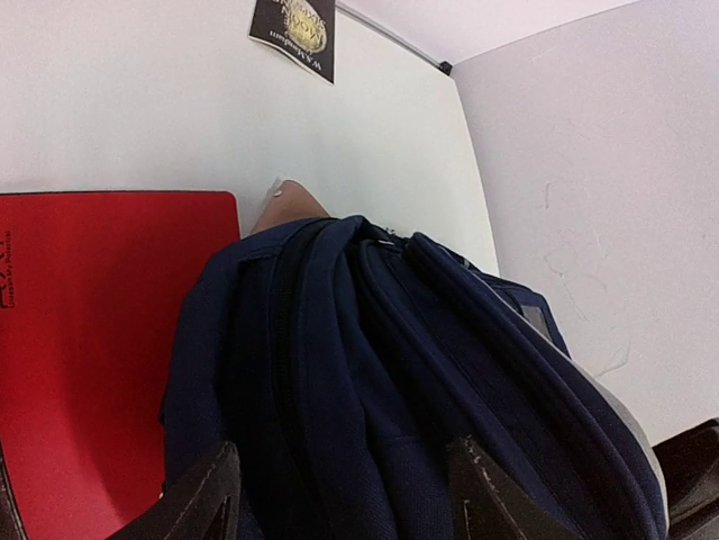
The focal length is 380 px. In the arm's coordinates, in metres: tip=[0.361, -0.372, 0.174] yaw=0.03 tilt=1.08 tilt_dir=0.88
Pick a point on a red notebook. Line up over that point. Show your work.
Red notebook: at (101, 267)
Where the gripper would land: (145, 401)
Offset right in the image ~ -0.033 m
Offset up in the image ~ 0.072 m
Image right, in the arm's axes = (cos(yaw), sin(yaw)) = (cos(0.03), sin(0.03)) = (1.000, 0.030)
Image up, in the arm's axes = (-sin(yaw), cos(yaw)) = (-0.030, 1.000)
Move = offset right * image right + offset up * image up = -0.033 * (1.000, 0.030) + 0.072 * (-0.030, 1.000) = (-0.035, 0.071) m
Goal = tip + move = (0.361, -0.372) + (-0.035, 0.071) = (0.326, -0.301) m
Length of the move = sqrt((-0.035)**2 + 0.071**2) = 0.079 m
Lined up to begin with (within 0.02 m)? 0.079 >= 0.02, so no
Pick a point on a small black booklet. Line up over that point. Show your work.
Small black booklet: at (298, 27)
Where the gripper would land: (145, 401)
Offset right in the image ~ 0.088 m
Offset up in the image ~ 0.354 m
Image right, in the arm's axes = (cos(yaw), sin(yaw)) = (cos(0.03), sin(0.03)) = (1.000, 0.030)
Image up, in the arm's axes = (-sin(yaw), cos(yaw)) = (-0.030, 1.000)
Move = offset right * image right + offset up * image up = 0.088 * (1.000, 0.030) + 0.354 * (-0.030, 1.000) = (0.077, 0.357) m
Goal = tip + move = (0.361, -0.372) + (0.077, 0.357) = (0.438, -0.015) m
Length of the move = sqrt(0.077**2 + 0.357**2) = 0.365 m
Lined up to begin with (within 0.02 m)? 0.365 >= 0.02, so no
